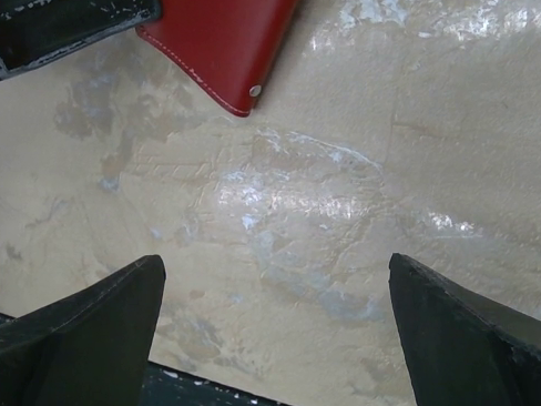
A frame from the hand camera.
Tell me which of the spot at (38,300) and the spot at (380,320) is more distant from the lens. Answer: The spot at (38,300)
For this photo, is the spot at (343,12) or the spot at (70,305) closer to the camera? Answer: The spot at (70,305)
Measure how far the spot at (70,305) and the spot at (144,233) are from each other. Answer: Approximately 8 inches
depth from camera for the spot at (417,144) Answer: Approximately 8 inches
Give the range difference of the spot at (20,284) relative to the spot at (144,233). Answer: Approximately 4 inches
Say how far the spot at (380,320) is from the spot at (20,284). Answer: Approximately 13 inches
